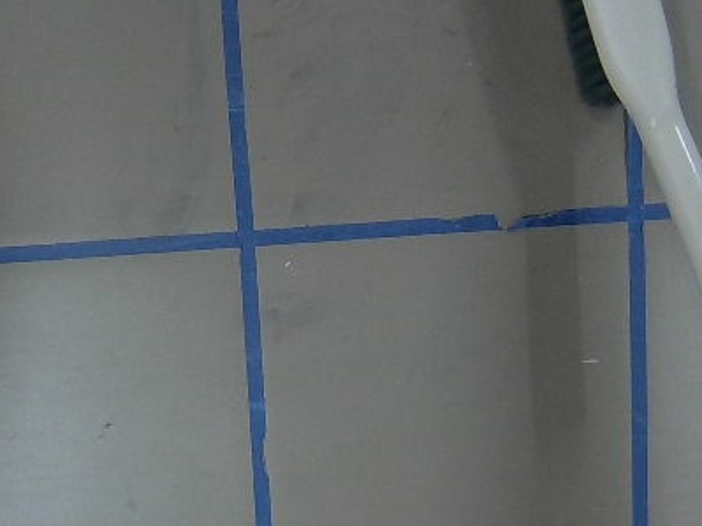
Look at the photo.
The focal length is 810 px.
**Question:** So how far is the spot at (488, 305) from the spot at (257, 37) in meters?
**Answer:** 0.214m

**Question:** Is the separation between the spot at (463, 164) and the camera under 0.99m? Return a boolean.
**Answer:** True

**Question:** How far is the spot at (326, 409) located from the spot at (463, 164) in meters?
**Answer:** 0.172m

